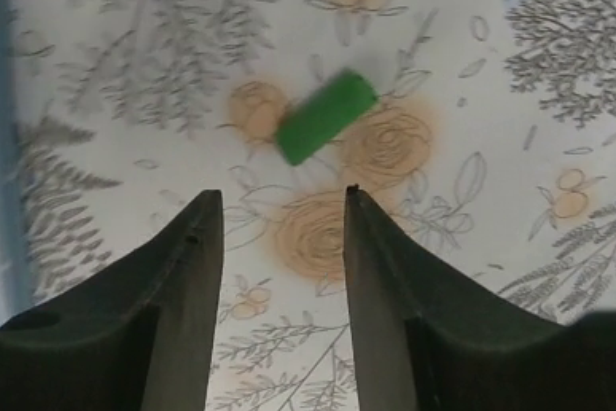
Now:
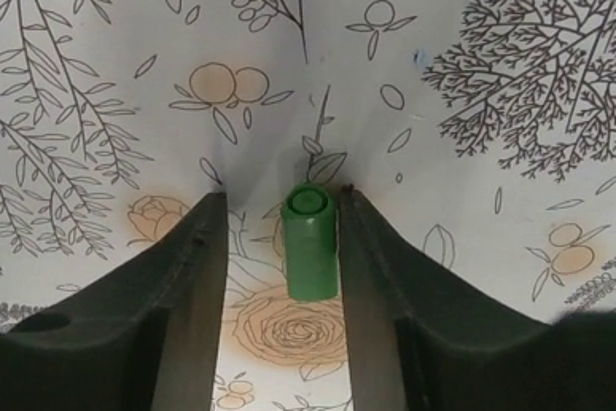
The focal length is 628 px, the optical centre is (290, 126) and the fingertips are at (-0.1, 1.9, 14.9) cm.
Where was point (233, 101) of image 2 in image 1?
[357, 7]
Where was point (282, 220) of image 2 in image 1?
[358, 126]
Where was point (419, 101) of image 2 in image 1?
[497, 36]
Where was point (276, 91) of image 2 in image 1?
[393, 5]
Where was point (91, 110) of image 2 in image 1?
out of view
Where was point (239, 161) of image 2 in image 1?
[343, 63]
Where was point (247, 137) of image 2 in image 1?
[357, 42]
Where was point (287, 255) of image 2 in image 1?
[348, 162]
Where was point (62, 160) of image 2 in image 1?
[196, 34]
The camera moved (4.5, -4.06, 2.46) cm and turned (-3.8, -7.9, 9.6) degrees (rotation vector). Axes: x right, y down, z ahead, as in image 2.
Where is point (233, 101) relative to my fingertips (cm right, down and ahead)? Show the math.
Same point in image 1: (357, 7)
Lens distortion: small
With the camera's turn undone = (357, 7) rotated by (3.8, 7.9, -9.6) degrees = (422, -57)
Disparity in x = 422 - 233 = 189 px
Pixels from centre = 422 - 290 = 132 px
Depth = (focal length · move right - pixels from centre · move ahead) / disparity = (628 · 4.5 - 132 · 2.46) / 189 = (2826 - 324.72) / 189 = 2501.28 / 189 = 13.2 cm
Right of the camera = (x - centre x) · depth / focal length = (233 - 290) · 13.2 / 628 = -1.2 cm
Down from the camera = (y - centre y) · depth / focal length = (101 - 126) · 13.2 / 628 = -0.5 cm
Offset = (right, down, depth) - fingertips = (-1.2, -0.5, 13.2) - (-0.1, 1.9, 14.9) = (-1.1, -2.4, -1.7) cm
If I closed now, would that point be between the fingertips? no
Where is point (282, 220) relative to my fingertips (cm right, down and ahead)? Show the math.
Same point in image 1: (358, 126)
Lens distortion: small
With the camera's turn undone = (358, 126) rotated by (3.8, 7.9, -9.6) degrees = (443, 65)
Disparity in x = 443 - 282 = 161 px
Pixels from centre = 443 - 290 = 153 px
Depth = (focal length · move right - pixels from centre · move ahead) / disparity = (628 · 4.5 - 153 · 2.46) / 161 = (2826 - 376.38) / 161 = 2449.62 / 161 = 15.2 cm
Right of the camera = (x - centre x) · depth / focal length = (282 - 290) · 15.2 / 628 = -0.2 cm
Down from the camera = (y - centre y) · depth / focal length = (220 - 126) · 15.2 / 628 = 2.3 cm
Offset = (right, down, depth) - fingertips = (-0.2, 2.3, 15.2) - (-0.1, 1.9, 14.9) = (-0.1, 0.4, 0.3) cm
If I closed now, would that point be between the fingertips? yes
